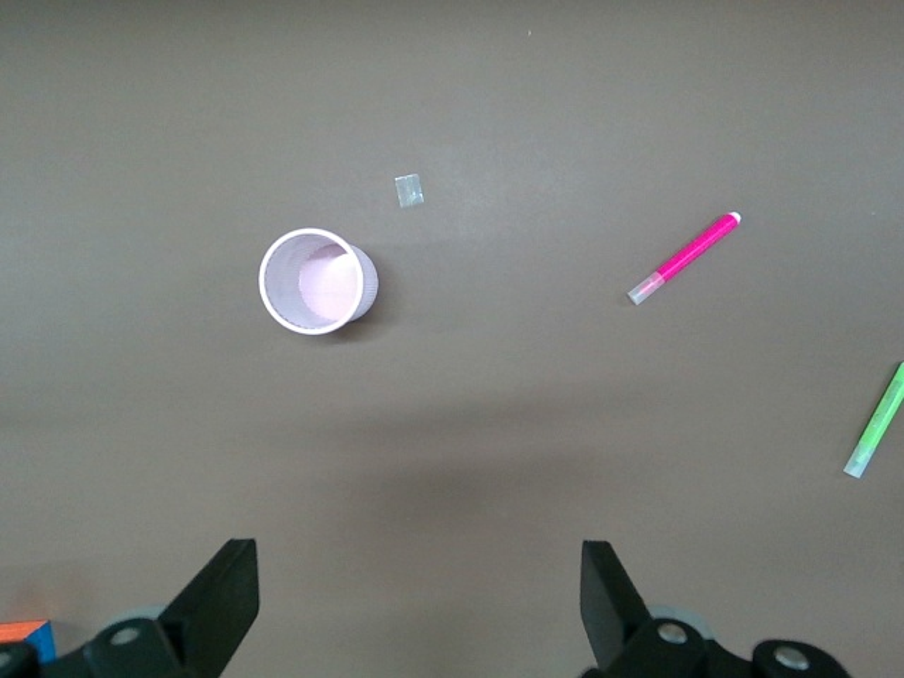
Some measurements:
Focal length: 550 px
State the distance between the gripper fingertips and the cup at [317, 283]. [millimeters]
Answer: 433 mm.
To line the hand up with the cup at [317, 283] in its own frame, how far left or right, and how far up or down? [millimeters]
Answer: Left 132 mm, then up 90 mm.
